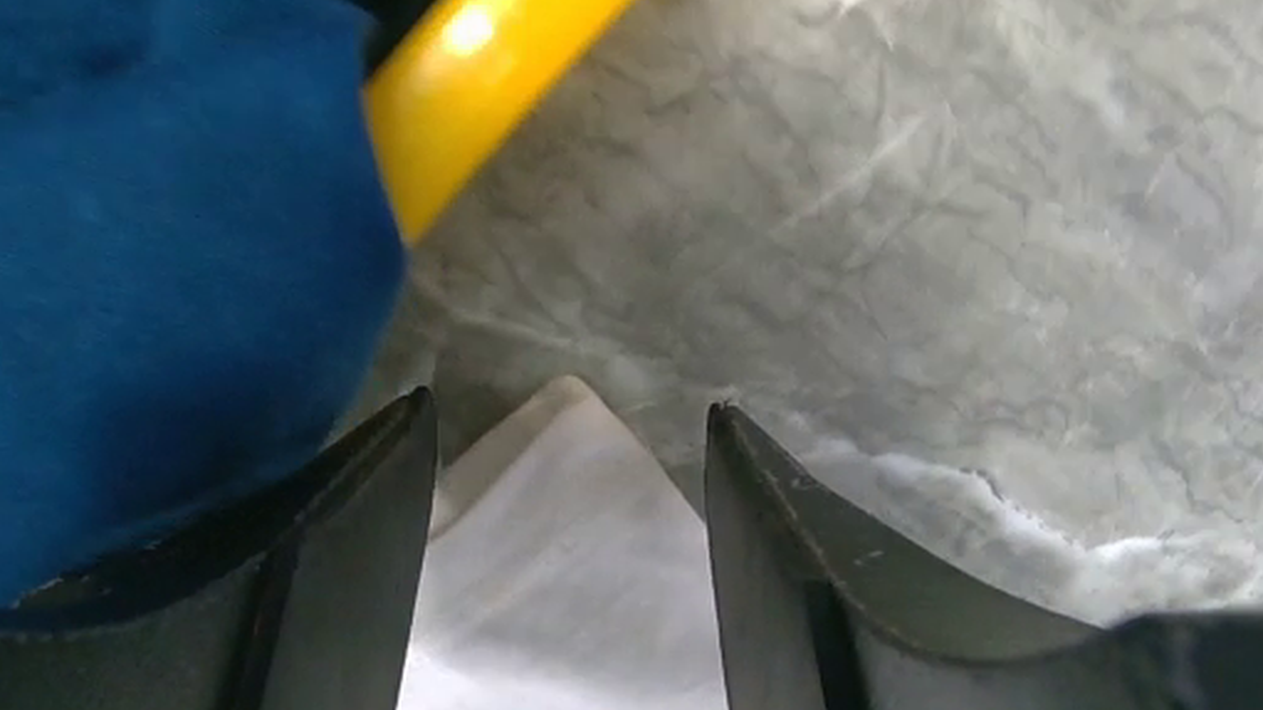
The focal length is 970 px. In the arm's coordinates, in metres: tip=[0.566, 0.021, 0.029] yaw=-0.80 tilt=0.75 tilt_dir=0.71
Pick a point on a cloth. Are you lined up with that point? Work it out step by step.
Cloth: at (112, 251)
Where the gripper would land if lowered straight down: (567, 409)
Offset right in the picture ≈ -0.039 m
Offset up in the picture ≈ 0.031 m
Picture right, in the arm's axes = (cos(yaw), sin(yaw)) = (cos(-0.80), sin(-0.80)) = (0.697, -0.717)
Picture up, in the arm's axes = (-sin(yaw), cos(yaw)) = (0.717, 0.697)
Move = offset right × picture right + offset up × picture up = -0.039 × (0.697, -0.717) + 0.031 × (0.717, 0.697) = (-0.005, 0.050) m
Target = tip + move = (0.566, 0.021) + (-0.005, 0.050) = (0.561, 0.071) m
Distance to move = √((-0.005)² + 0.050²) = 0.050 m
Lined up (within 0.02 m)? 0.050 ≥ 0.02, so no
